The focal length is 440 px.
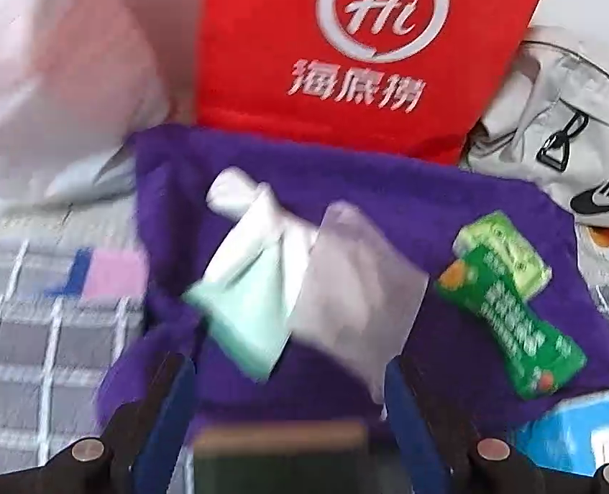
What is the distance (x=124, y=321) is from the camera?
0.820 feet

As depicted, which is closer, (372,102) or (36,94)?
(36,94)

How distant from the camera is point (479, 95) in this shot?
0.314 meters

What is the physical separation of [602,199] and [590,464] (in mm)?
290

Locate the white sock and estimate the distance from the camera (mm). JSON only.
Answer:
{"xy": [250, 248], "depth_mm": 258}

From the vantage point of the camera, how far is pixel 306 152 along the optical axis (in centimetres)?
32.7

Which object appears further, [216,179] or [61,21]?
[216,179]

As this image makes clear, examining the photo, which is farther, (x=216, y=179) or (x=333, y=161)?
(x=333, y=161)

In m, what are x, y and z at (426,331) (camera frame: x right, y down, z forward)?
(0.084, 0.058, 0.293)

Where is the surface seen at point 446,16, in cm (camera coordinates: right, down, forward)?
(9.5, -15.3, 25.6)

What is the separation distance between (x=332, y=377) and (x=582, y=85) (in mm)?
326

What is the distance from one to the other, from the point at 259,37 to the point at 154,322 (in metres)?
0.188

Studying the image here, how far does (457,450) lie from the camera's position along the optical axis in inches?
3.00

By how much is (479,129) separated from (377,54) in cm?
15.0

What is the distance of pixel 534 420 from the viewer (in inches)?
9.51

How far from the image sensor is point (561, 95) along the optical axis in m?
0.330

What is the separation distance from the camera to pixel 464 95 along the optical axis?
31.1 centimetres

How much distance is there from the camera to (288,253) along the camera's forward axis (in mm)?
270
